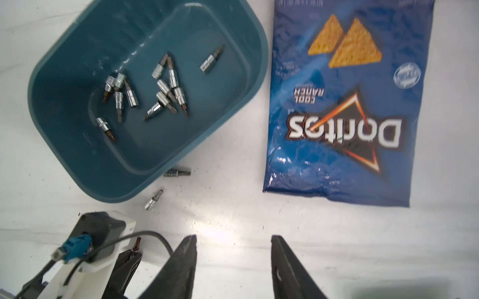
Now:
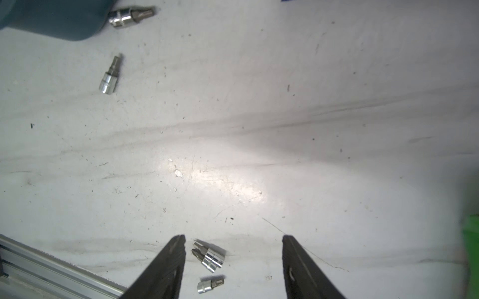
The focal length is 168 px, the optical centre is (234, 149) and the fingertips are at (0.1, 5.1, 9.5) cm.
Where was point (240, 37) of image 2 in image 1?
[239, 196]
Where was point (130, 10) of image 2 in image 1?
[177, 171]
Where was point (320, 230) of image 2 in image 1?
out of view
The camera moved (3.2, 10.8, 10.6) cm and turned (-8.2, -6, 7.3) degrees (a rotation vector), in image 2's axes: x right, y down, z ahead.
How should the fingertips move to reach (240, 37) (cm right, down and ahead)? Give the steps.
Same point in image 1: (239, 196)
Lens distortion: small, but non-square pixels can throw off triangulation
Depth ≈ 13.4 cm
Right of the camera ≈ 0.5 cm
Down from the camera ≈ -8.4 cm
Offset = (right, down, depth) − fingertips = (0.5, -8.4, 13.4) − (0.1, 5.1, 9.5) = (0.4, -13.5, 3.9) cm
Is that point where the fingertips would close? no
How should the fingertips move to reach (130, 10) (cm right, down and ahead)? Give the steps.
Same point in image 1: (177, 171)
Lens distortion: small, but non-square pixels can throw off triangulation
Depth ≈ 13.6 cm
Right of the camera ≈ -8.4 cm
Down from the camera ≈ -10.6 cm
Offset = (right, down, depth) − fingertips = (-8.4, -10.6, 13.6) − (0.1, 5.1, 9.5) = (-8.5, -15.7, 4.1) cm
Is that point where the fingertips would close? no
